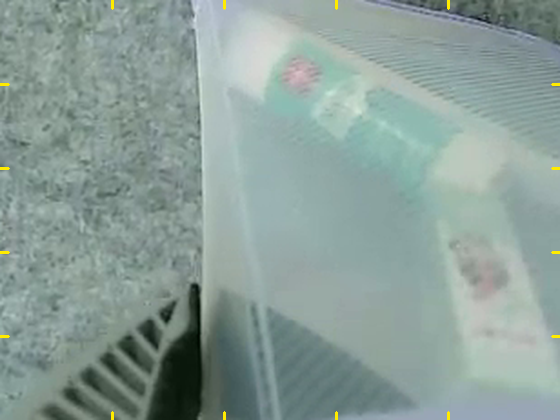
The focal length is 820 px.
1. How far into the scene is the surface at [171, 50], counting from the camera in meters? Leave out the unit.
0.257
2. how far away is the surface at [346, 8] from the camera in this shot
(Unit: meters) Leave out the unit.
0.258
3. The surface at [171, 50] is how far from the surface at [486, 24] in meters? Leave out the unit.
0.103
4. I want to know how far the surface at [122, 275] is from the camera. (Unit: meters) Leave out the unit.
0.261
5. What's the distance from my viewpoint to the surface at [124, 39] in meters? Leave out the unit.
0.255
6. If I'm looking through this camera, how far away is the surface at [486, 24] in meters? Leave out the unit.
0.268
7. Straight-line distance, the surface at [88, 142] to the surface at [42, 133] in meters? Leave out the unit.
0.014
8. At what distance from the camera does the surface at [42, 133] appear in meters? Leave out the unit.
0.255
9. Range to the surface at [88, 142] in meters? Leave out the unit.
0.256
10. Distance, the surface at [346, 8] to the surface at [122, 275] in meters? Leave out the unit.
0.110
